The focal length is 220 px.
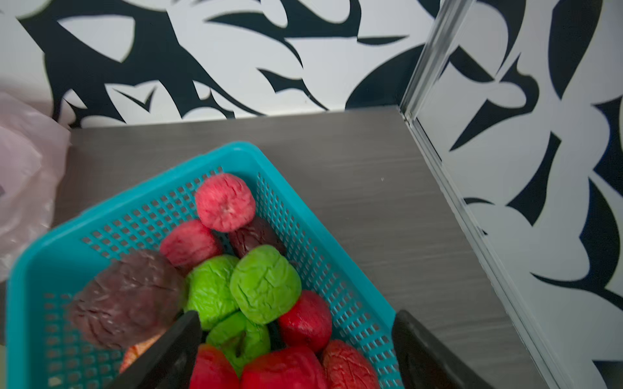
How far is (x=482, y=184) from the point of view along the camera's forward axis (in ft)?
1.24

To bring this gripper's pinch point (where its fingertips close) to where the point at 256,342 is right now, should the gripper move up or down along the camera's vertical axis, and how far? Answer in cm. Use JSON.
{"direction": "down", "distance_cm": 8.0}

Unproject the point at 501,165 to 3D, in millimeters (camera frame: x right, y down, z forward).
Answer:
(316, -44, 346)

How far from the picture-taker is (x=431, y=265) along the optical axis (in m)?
0.31

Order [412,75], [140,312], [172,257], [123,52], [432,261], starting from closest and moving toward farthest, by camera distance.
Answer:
1. [140,312]
2. [172,257]
3. [432,261]
4. [123,52]
5. [412,75]

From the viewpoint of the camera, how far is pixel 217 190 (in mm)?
239

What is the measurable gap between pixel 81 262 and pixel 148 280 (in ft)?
0.37

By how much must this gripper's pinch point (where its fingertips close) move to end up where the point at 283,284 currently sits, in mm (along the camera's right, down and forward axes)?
(-18, 26, 106)

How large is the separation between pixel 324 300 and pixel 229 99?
416mm

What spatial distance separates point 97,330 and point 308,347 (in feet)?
0.58

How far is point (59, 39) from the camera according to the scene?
0.36m

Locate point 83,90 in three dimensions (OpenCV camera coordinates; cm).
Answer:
(-42.6, -19.0, 42.3)

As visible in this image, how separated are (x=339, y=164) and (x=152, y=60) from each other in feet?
1.26

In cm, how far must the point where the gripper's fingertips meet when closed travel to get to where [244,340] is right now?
14.8

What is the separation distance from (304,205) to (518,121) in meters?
0.34

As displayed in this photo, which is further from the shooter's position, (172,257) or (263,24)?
(263,24)

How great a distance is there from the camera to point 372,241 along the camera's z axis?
0.33 meters

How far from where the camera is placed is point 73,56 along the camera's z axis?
380mm

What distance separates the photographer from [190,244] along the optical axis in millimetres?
258

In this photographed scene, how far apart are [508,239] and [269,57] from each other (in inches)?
19.58

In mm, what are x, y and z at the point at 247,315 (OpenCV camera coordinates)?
(-50, 101, 197)

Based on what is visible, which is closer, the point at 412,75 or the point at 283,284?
the point at 283,284

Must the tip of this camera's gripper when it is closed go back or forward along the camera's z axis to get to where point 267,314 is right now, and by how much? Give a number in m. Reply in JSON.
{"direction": "forward", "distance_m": 0.104}

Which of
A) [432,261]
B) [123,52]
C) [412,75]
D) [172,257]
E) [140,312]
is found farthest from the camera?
[412,75]

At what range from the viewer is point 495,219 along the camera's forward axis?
35.8 cm

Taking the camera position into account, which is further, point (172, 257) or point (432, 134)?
point (432, 134)

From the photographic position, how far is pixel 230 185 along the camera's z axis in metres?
0.25
